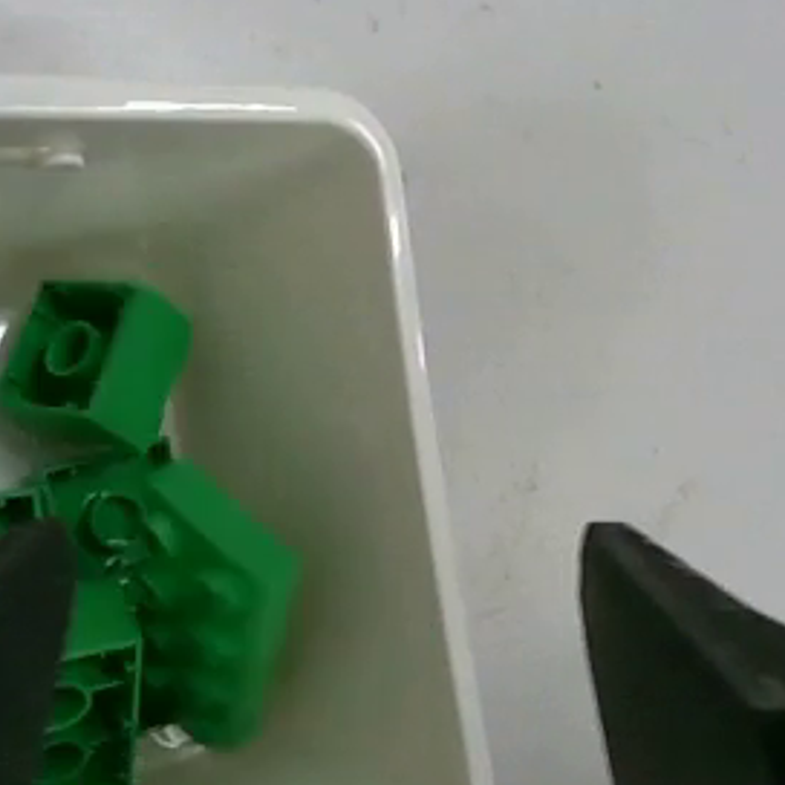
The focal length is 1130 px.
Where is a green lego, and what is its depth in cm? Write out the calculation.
Pixel: (99, 350)
Endpoints: (64, 440), (118, 284)
Size in the image = sqrt((118 - 64)^2 + (440 - 284)^2) = 165 px
Actual size ≈ 3.4 cm
Depth = focal length * actual size / size in the image = 1130 * 3.4 / 165 = 23.3 cm
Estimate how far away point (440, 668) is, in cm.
20.4
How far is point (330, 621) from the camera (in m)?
0.232
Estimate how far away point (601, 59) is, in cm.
36.2
